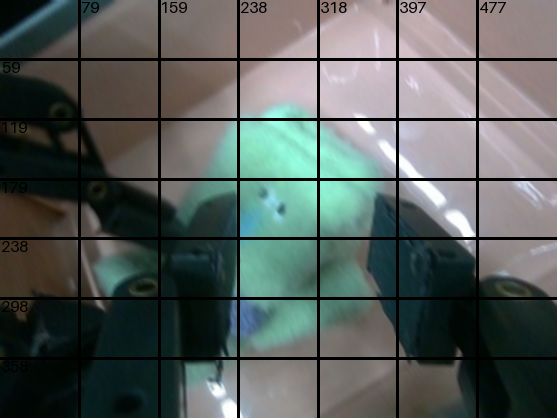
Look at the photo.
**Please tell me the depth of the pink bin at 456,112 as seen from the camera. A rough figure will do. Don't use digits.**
nineteen centimetres

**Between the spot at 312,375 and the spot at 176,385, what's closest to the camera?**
the spot at 176,385

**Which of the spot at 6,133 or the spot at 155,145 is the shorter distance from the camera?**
the spot at 6,133

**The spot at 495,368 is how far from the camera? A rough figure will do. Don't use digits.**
six centimetres

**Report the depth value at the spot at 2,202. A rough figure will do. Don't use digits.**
nineteen centimetres

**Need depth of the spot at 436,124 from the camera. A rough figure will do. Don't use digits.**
nineteen centimetres

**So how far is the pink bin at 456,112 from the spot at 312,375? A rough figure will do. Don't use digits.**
fourteen centimetres

